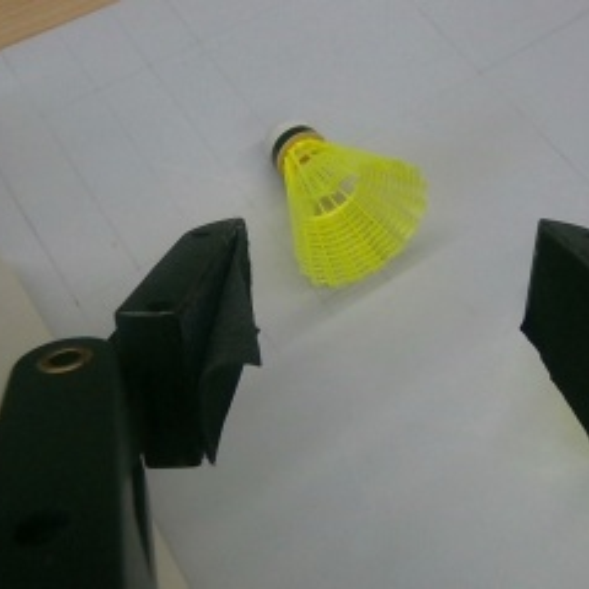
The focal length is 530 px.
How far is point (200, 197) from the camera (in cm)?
25.9
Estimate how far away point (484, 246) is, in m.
0.261
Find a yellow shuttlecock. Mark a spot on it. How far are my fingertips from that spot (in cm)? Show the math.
Where the fingertips would meet: at (389, 271), depth ≈ 10.8 cm
Yellow shuttlecock: at (357, 190), depth ≈ 24.8 cm
Forward = object depth - fingertip depth = 24.8 - 10.8 = 14.0 cm
Right of the fingertips ≈ -0.9 cm
Down from the fingertips ≈ -4.4 cm
Straight-line distance = sqrt(forward^2 + right^2 + down^2) = sqrt(14.0^2 + (-0.9)^2 + (-4.4)^2) = 14.7 cm
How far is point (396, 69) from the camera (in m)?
0.296
